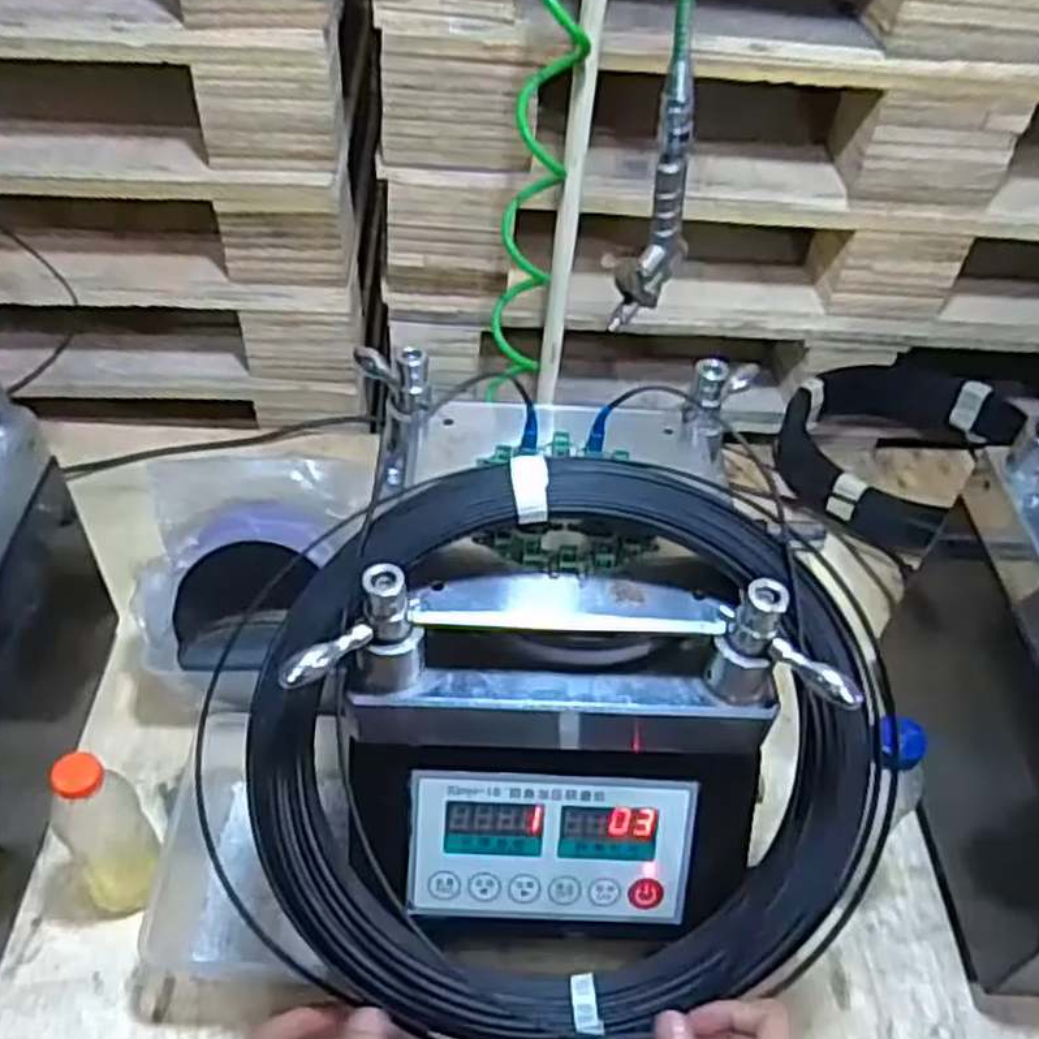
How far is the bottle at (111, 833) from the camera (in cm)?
57.7
